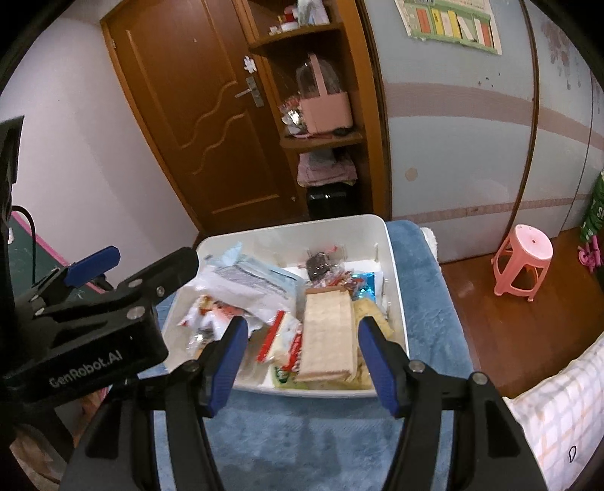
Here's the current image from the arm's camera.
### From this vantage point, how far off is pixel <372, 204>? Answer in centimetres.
Approx. 82.4 centimetres.

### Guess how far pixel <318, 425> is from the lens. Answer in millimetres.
Approx. 233 millimetres.

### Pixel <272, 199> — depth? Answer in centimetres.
Approx. 155.0 centimetres.

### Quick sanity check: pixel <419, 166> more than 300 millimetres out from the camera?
Yes.

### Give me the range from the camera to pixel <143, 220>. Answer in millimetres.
Approx. 1137 millimetres.

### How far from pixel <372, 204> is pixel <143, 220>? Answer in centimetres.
Approx. 125.9 centimetres.

